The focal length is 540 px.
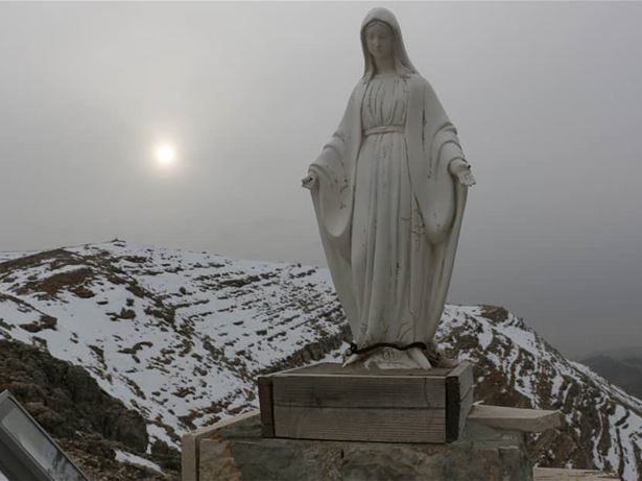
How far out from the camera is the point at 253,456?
11.9 ft

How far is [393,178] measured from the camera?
14.5 feet

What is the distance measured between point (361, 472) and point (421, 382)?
67 cm

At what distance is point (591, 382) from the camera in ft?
97.8

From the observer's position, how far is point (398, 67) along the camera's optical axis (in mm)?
4784

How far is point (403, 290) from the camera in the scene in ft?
14.1

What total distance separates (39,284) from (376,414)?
2059cm

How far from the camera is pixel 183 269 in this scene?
32.9 m

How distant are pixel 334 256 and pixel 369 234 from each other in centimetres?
48

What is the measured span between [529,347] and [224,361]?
18336 millimetres

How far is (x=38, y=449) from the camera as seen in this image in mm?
2457

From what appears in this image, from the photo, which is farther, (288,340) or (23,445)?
(288,340)

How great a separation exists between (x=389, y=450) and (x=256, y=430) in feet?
3.33

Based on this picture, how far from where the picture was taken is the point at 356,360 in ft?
14.0

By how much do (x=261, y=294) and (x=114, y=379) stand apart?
1726 cm

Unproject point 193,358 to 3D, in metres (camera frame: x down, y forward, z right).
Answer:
(4.20, 19.35, -4.54)

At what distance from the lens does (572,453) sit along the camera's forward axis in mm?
19997

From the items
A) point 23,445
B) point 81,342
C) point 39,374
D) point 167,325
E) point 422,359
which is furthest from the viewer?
point 167,325

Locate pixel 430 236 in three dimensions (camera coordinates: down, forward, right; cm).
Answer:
(-3, 436, 88)

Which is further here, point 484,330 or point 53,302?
point 484,330

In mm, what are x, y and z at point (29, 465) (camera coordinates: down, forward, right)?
(910, 2190, -1176)

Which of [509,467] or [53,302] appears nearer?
[509,467]

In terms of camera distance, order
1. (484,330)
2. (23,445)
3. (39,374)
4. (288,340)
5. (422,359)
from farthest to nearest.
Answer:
(484,330)
(288,340)
(39,374)
(422,359)
(23,445)
